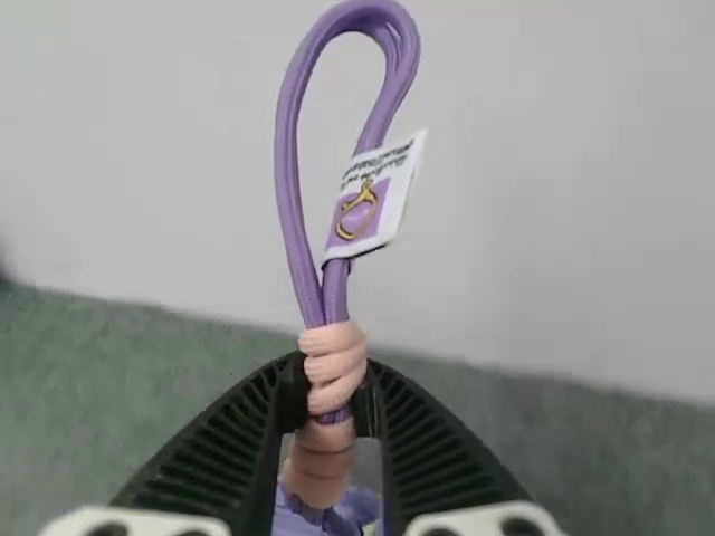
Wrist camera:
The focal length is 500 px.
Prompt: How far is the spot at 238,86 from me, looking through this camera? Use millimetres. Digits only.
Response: 356

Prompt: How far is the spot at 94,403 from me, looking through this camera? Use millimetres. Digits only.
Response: 437

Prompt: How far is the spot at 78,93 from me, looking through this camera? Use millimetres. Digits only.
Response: 386

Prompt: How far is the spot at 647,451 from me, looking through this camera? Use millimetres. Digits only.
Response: 418

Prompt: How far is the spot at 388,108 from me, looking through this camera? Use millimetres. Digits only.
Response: 131

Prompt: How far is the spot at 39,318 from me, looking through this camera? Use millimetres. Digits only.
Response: 508

